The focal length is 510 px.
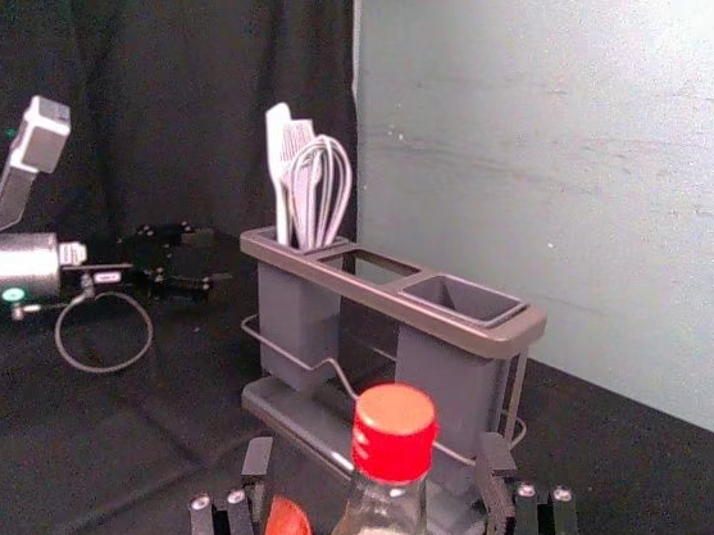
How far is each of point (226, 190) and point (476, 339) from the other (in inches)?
32.24

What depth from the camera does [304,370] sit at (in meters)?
0.408

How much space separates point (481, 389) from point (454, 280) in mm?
75

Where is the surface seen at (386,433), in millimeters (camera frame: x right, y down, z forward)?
(10, 57, 173)

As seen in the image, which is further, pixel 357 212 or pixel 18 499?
pixel 357 212

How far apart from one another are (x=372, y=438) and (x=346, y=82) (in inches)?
36.88

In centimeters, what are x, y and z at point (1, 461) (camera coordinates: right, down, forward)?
(-28.4, 15.5, 39.2)

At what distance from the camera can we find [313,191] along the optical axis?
0.401 meters

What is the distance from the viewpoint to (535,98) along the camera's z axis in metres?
0.802

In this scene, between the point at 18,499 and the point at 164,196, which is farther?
the point at 164,196

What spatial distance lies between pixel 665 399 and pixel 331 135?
75.1 centimetres

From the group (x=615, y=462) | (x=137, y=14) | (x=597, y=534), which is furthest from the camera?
(x=137, y=14)

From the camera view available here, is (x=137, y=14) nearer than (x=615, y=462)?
No

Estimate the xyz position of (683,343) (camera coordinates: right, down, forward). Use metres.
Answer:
(0.476, 0.110, 0.744)

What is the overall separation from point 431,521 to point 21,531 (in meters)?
0.279

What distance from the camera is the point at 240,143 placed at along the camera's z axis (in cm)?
96.7

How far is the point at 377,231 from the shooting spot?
3.604 ft

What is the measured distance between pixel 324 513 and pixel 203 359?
0.232 meters

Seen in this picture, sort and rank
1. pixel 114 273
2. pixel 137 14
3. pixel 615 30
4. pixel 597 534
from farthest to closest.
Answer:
pixel 137 14, pixel 615 30, pixel 114 273, pixel 597 534

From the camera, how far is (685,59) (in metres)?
0.661

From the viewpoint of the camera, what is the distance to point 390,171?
3.401 feet

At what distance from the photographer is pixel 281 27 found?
3.028 feet

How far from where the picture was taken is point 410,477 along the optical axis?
179mm
